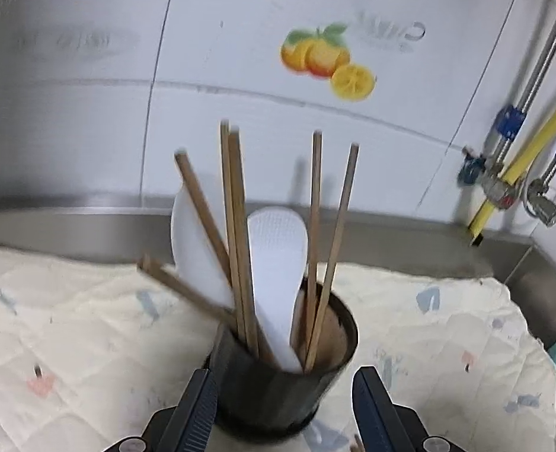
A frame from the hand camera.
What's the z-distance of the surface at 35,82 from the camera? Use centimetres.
23.7
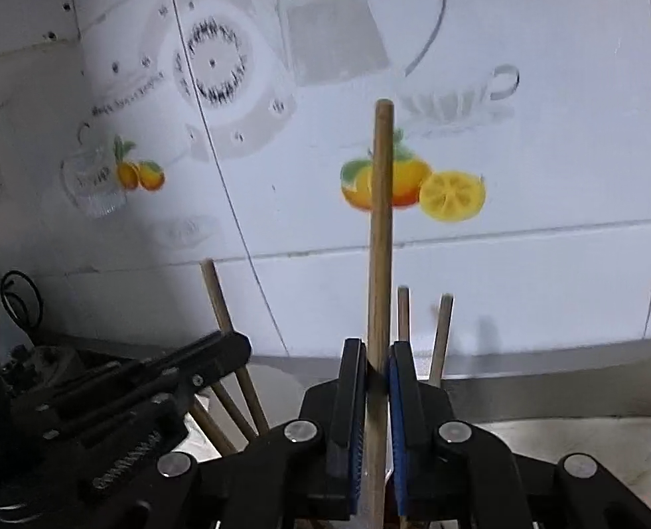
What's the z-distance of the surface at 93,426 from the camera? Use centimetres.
12.3
